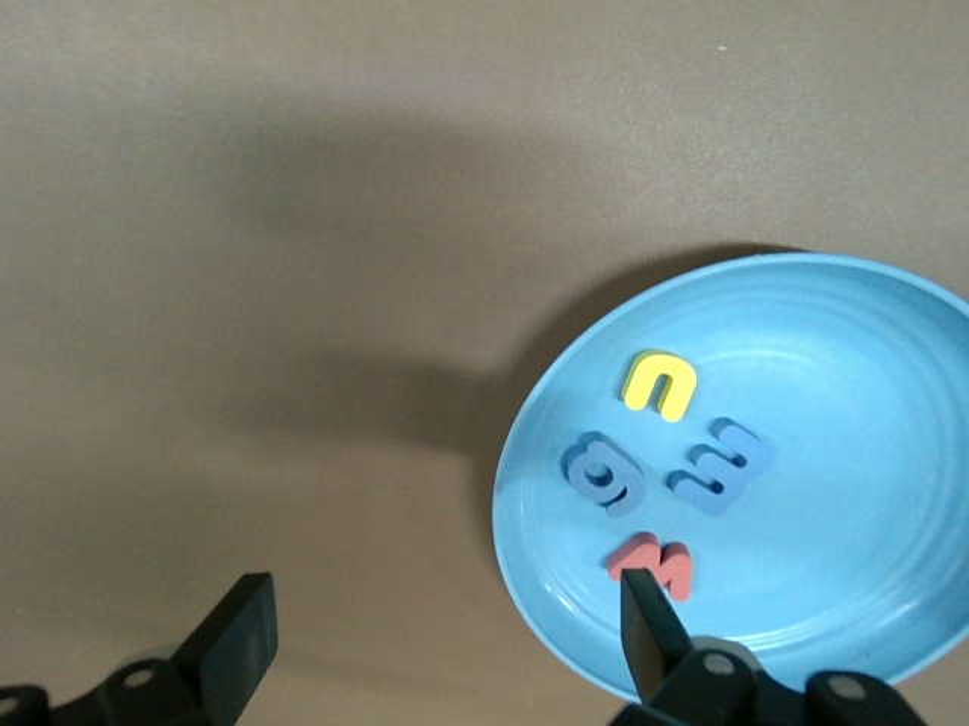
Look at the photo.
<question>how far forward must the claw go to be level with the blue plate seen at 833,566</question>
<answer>The blue plate seen at 833,566: 2.9 in.</answer>
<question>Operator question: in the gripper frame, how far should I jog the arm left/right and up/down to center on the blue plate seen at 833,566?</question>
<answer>Shift 6.1 in to the right and 1.3 in down.</answer>
